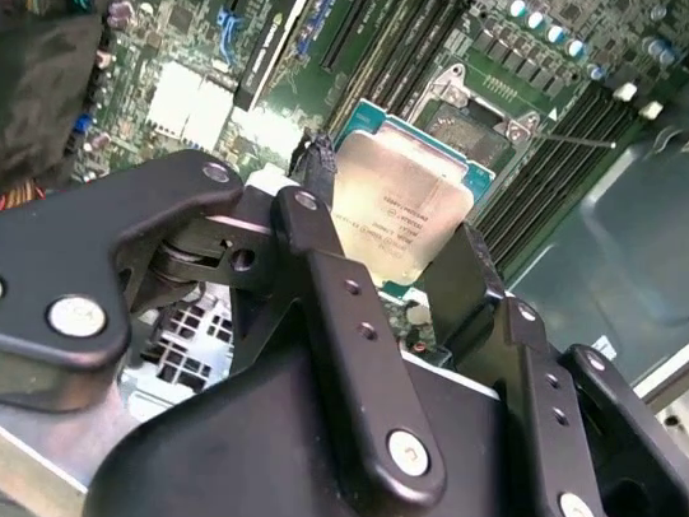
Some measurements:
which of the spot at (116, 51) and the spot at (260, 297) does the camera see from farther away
the spot at (116, 51)

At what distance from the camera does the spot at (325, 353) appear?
76 millimetres

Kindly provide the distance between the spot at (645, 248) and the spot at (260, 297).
237 millimetres

